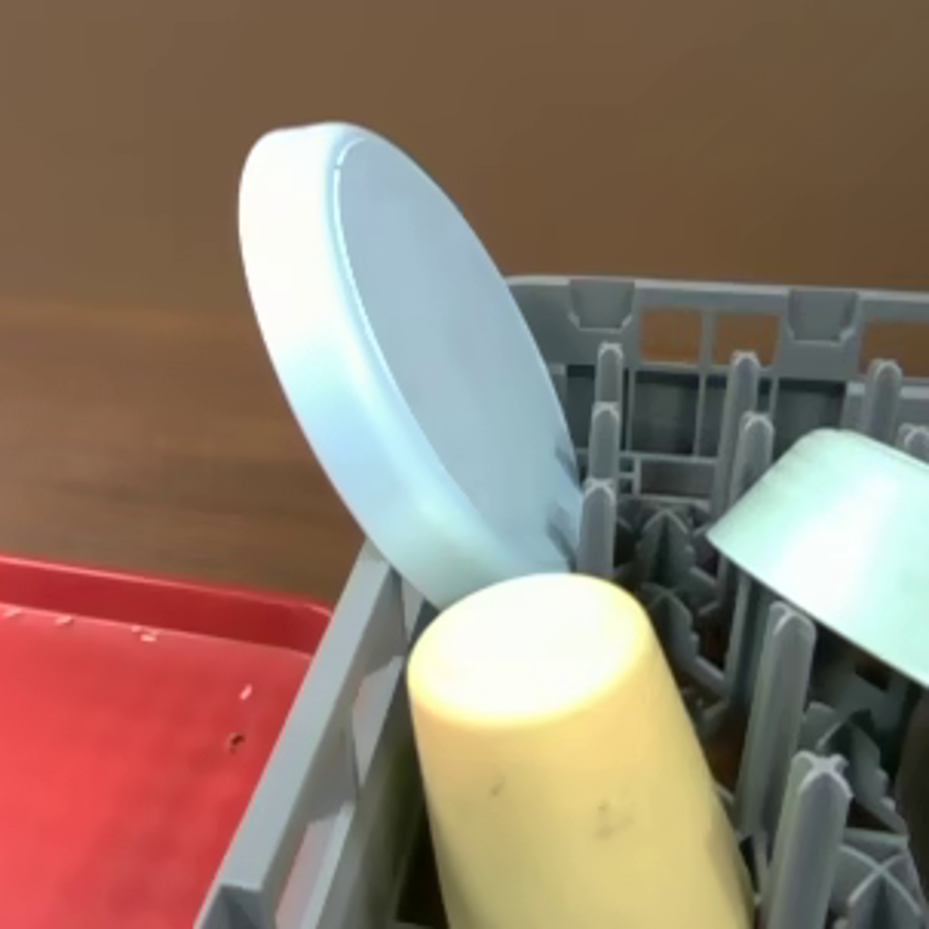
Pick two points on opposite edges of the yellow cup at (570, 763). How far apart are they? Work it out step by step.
Real size: about 6.4 cm
Edge pixels: (423, 788), (698, 742)
Size in pixels = sqrt((698 - 423)^2 + (788 - 742)^2) = 279 px
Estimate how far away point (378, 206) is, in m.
0.30
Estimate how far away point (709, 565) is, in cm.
40.0
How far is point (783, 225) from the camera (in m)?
0.58
